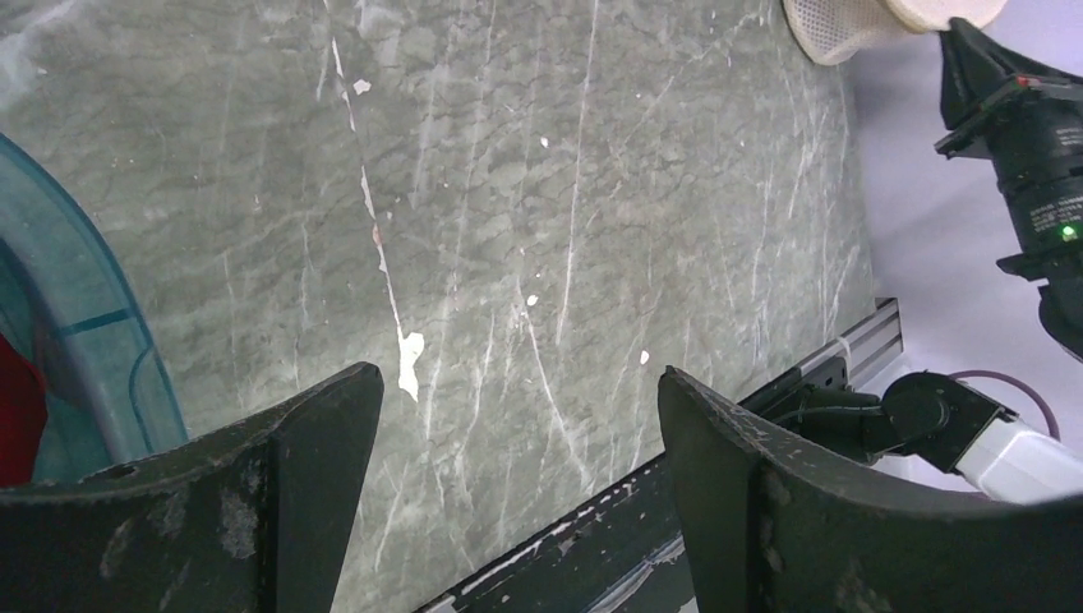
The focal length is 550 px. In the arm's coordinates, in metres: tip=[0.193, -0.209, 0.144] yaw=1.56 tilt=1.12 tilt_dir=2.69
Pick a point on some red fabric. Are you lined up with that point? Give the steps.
Red fabric: pixel (28, 405)
Where the gripper would land if it went straight down: (335, 361)
Gap right in the picture ≈ -0.101 m
Gap up in the picture ≈ -0.012 m
Picture right, in the arm's axes = (cos(yaw), sin(yaw)) = (cos(1.56), sin(1.56)) = (0.011, 1.000)
Picture up, in the arm's axes = (-sin(yaw), cos(yaw)) = (-1.000, 0.011)
Move = gap right × picture right + gap up × picture up = -0.101 × (0.011, 1.000) + (-0.012) × (-1.000, 0.011) = (0.011, -0.101) m
Target = tip + move = (0.193, -0.209) + (0.011, -0.101) = (0.204, -0.310) m
Distance to move = √(0.011² + (-0.101)²) = 0.102 m
Lined up (within 0.02 m)? 0.102 ≥ 0.02, so no
